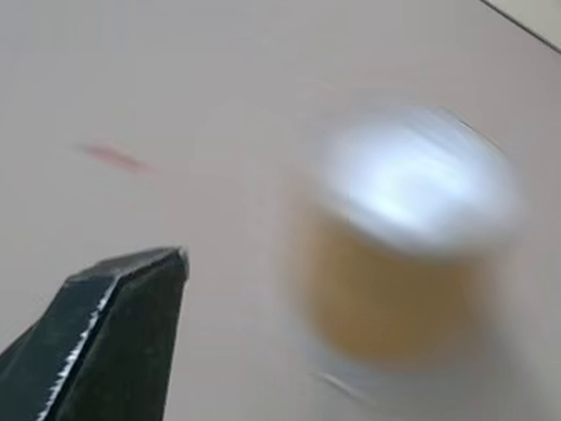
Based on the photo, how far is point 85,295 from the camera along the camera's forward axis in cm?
7.5

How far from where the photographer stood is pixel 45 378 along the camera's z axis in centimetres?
6.3

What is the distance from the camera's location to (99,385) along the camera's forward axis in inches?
2.68

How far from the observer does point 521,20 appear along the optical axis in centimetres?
35.8

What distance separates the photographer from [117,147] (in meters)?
0.297

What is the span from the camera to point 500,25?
1.165 feet

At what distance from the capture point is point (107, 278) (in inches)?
3.09

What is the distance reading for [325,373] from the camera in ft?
0.727
